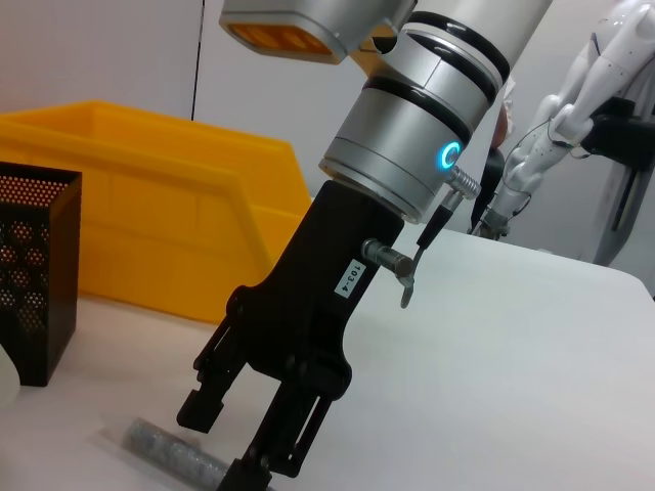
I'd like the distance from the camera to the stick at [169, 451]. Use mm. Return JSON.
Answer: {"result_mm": 313}
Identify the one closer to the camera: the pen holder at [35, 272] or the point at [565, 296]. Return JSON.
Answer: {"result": "pen holder at [35, 272]"}
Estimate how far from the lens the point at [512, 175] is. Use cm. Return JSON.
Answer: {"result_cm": 194.6}
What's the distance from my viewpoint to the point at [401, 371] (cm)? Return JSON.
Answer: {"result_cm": 44.8}
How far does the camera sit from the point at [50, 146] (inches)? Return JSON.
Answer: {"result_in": 16.7}
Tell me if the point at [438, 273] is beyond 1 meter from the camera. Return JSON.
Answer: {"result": false}
